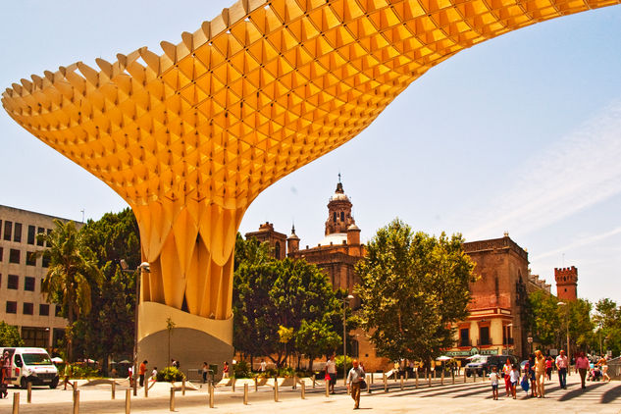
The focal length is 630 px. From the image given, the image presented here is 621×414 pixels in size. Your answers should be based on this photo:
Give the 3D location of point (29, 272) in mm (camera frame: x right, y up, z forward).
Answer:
(-31695, -7370, 71125)

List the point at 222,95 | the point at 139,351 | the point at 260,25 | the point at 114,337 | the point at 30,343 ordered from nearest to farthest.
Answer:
the point at 260,25
the point at 222,95
the point at 139,351
the point at 114,337
the point at 30,343

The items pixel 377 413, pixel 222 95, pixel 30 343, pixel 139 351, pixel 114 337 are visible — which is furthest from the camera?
pixel 30 343

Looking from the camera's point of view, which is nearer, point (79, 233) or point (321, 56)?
point (321, 56)

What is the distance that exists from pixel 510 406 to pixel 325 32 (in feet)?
51.8

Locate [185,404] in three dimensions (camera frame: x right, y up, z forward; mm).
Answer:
(-4864, -7717, 24578)

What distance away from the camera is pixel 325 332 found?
5534 cm

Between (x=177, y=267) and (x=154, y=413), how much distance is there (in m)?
18.5

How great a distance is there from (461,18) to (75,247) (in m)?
36.0

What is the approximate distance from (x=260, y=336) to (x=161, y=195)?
23954mm

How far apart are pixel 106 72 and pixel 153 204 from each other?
32.4 feet

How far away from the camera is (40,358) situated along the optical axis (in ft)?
115

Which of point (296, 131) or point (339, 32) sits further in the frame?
point (296, 131)

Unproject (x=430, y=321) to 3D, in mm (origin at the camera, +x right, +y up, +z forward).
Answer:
(8964, -8560, 47156)

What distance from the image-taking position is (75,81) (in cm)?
3133

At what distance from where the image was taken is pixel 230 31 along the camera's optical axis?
26.7 metres

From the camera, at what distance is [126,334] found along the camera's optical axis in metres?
50.8

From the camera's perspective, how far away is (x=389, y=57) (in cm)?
2798

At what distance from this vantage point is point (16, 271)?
69.4 meters

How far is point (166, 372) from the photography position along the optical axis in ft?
114

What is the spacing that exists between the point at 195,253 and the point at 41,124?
458 inches

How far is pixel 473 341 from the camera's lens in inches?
3029

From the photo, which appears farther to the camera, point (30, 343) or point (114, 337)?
point (30, 343)
